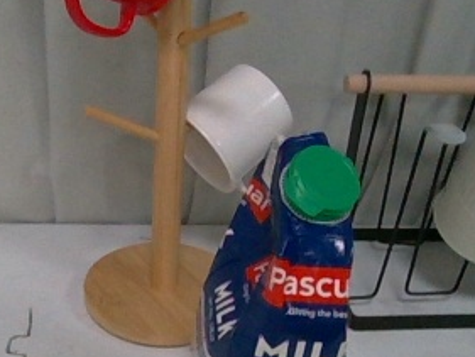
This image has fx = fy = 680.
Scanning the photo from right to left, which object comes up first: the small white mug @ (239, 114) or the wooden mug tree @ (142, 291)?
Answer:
the small white mug
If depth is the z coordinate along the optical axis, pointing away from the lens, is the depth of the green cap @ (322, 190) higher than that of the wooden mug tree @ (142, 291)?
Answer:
no
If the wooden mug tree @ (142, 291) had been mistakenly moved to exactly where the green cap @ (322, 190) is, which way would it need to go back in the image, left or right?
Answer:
left
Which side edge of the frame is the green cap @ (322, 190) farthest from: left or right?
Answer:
left
